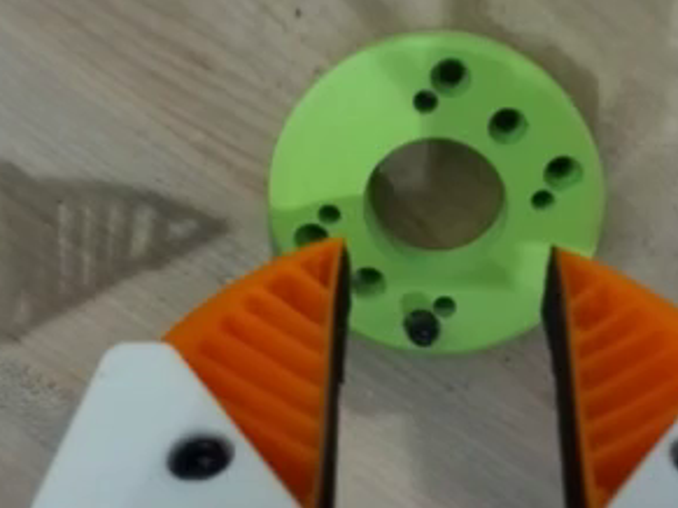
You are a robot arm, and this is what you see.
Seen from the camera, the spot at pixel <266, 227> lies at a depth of 25.6 centimetres.
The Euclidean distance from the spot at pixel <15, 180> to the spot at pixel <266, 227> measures 7.3 centimetres.
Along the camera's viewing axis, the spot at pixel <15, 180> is 26.0 centimetres out.
